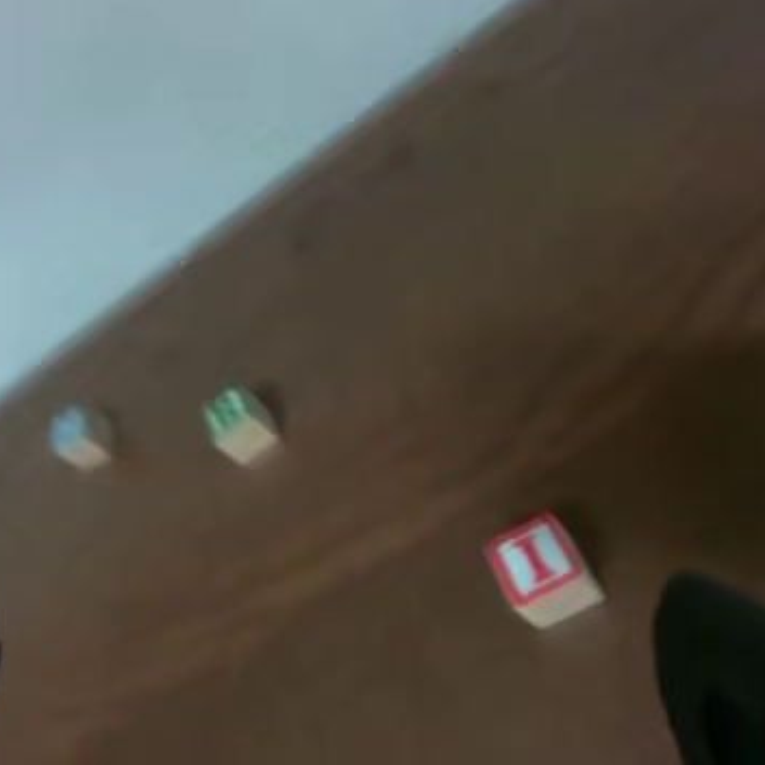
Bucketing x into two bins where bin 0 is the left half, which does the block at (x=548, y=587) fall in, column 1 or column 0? column 1
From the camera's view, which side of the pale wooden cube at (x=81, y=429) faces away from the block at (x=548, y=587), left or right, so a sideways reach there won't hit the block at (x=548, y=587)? left
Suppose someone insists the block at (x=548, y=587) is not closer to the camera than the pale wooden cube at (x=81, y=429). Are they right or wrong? wrong
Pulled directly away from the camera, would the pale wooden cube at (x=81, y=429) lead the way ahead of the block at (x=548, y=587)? yes
